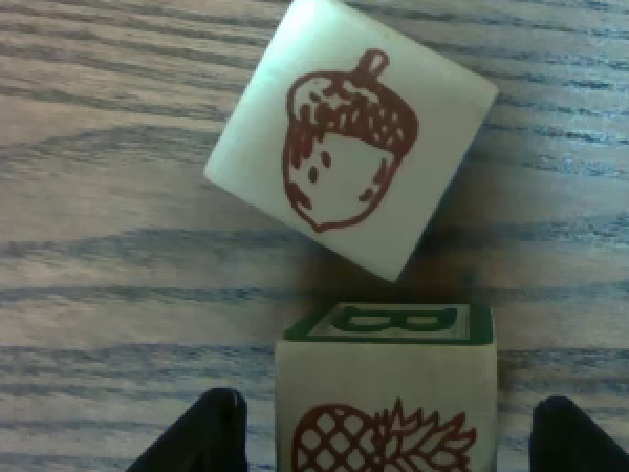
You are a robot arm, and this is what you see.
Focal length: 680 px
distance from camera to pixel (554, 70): 4 inches
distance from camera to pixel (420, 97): 3 inches
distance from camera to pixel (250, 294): 5 inches
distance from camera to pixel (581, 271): 4 inches
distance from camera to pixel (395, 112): 3 inches
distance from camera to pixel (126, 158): 5 inches
